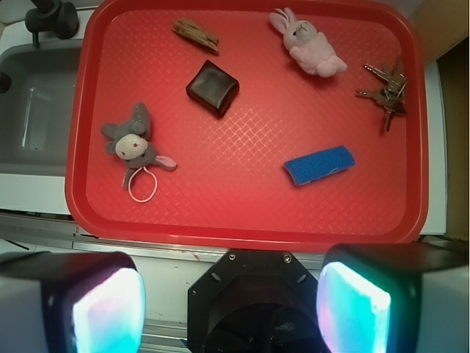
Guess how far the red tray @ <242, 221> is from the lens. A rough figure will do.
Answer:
It's 0.28 m away.
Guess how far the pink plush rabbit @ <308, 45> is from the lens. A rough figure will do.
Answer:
It's 0.26 m away.
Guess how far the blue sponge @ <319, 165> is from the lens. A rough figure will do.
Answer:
It's 0.27 m away.
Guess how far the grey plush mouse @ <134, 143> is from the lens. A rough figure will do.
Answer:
It's 0.26 m away.
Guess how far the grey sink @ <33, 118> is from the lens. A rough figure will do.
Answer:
It's 0.30 m away.
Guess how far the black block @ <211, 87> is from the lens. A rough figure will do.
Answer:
It's 0.27 m away.
